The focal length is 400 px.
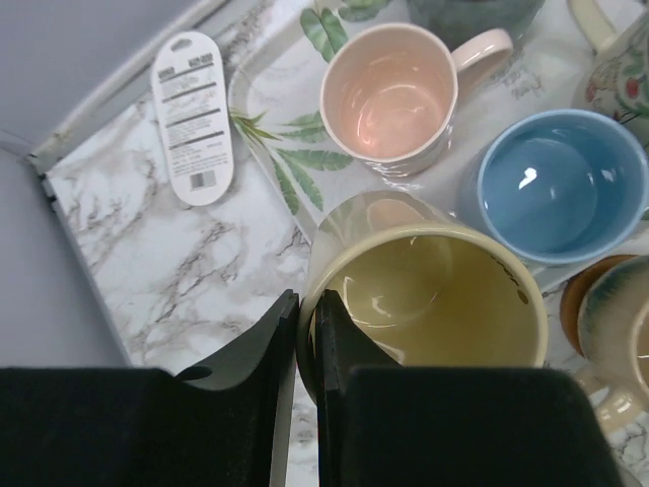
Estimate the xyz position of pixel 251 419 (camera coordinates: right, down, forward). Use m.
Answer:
(-0.012, 0.026, 0.061)

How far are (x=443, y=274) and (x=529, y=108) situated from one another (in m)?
0.20

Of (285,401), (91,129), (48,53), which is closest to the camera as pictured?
(285,401)

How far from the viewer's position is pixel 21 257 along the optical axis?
0.40 m

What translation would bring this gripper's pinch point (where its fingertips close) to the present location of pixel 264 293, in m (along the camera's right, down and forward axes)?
(-0.053, 0.024, 0.228)

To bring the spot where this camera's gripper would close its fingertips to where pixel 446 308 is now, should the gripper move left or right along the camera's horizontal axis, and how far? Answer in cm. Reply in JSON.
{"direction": "right", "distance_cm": 6.2}

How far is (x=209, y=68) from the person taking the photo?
1.217 feet

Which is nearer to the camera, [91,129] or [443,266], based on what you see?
[443,266]

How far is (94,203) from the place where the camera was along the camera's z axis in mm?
427

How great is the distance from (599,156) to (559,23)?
0.12 m

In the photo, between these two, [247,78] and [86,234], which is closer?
[247,78]

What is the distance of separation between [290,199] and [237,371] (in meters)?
0.29

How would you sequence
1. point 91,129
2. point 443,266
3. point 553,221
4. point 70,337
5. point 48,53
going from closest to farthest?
point 443,266 < point 553,221 < point 48,53 < point 70,337 < point 91,129

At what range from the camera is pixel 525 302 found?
0.13 meters

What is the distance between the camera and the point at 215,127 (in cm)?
36.9

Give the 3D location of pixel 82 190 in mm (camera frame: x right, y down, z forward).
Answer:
(-269, -64, 432)

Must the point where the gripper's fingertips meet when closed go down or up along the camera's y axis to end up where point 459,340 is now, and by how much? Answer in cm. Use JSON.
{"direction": "down", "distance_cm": 2.0}

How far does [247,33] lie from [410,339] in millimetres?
336

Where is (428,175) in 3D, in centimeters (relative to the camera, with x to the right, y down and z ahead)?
(8.4, -6.2, 33.2)

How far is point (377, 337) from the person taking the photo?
0.19 meters

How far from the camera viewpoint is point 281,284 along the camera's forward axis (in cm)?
37.3

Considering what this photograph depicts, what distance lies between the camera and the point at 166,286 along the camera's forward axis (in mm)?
405

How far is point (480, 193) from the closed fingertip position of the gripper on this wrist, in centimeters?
14.4

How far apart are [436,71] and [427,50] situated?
1.7 cm

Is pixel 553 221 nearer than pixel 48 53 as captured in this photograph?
Yes

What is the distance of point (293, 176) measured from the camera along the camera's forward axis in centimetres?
36.4

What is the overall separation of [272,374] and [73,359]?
0.41 meters
